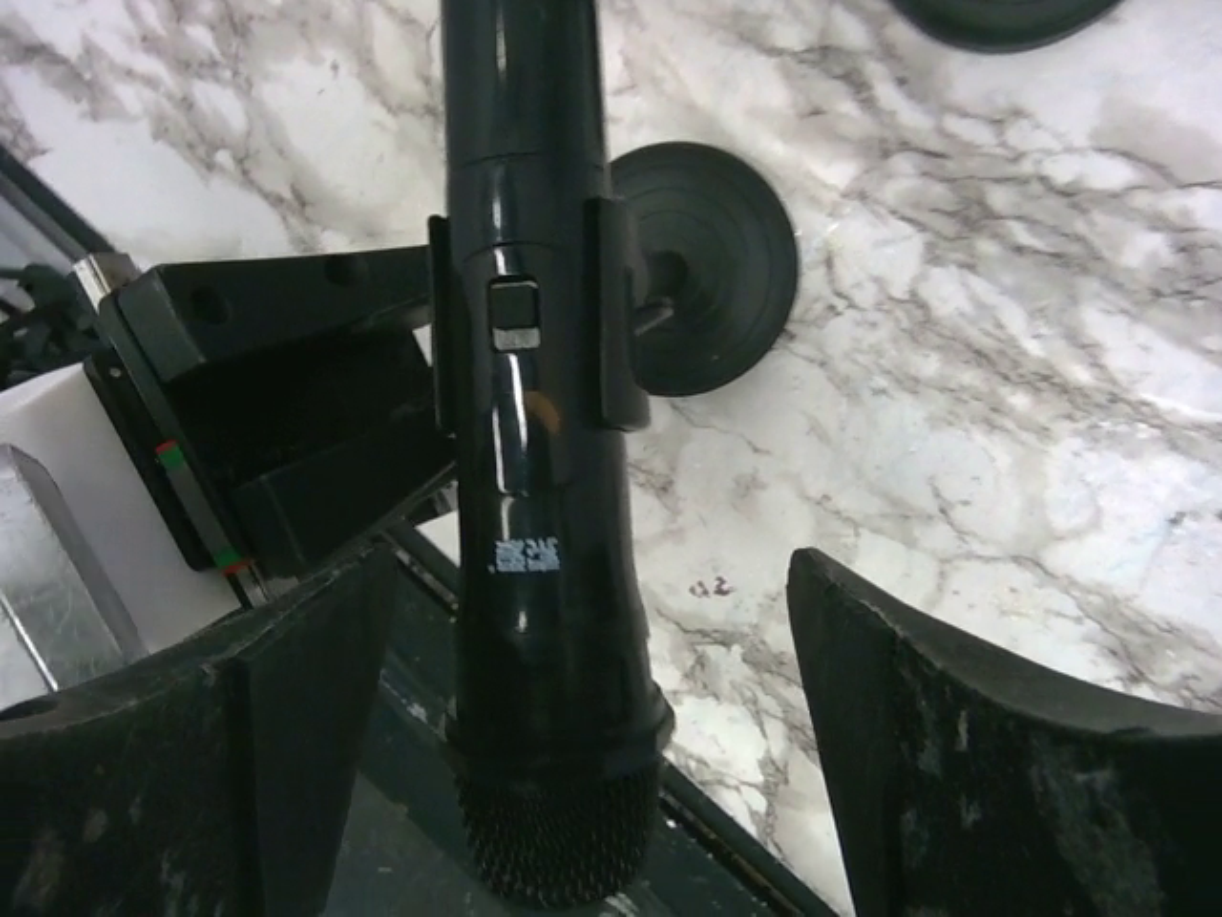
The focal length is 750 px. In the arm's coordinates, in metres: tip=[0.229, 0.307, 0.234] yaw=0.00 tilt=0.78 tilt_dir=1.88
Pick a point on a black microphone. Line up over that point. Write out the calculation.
Black microphone: pixel (562, 721)
Where the gripper would land: (587, 562)
Gap right in the picture ≈ 0.002 m
Gap up in the picture ≈ -0.023 m
Picture right, in the arm's axes = (cos(yaw), sin(yaw)) = (cos(0.00), sin(0.00)) = (1.000, 0.000)
Picture up, in the arm's axes = (-sin(yaw), cos(yaw)) = (0.000, 1.000)
Move = gap right × picture right + gap up × picture up = 0.002 × (1.000, 0.000) + (-0.023) × (0.000, 1.000) = (0.002, -0.023) m
New position = tip + move = (0.229, 0.307) + (0.002, -0.023) = (0.231, 0.284) m
Length of the move = √(0.002² + (-0.023)²) = 0.023 m
Lined up before moving (within 0.02 m)? 0.023 ≥ 0.02, so no
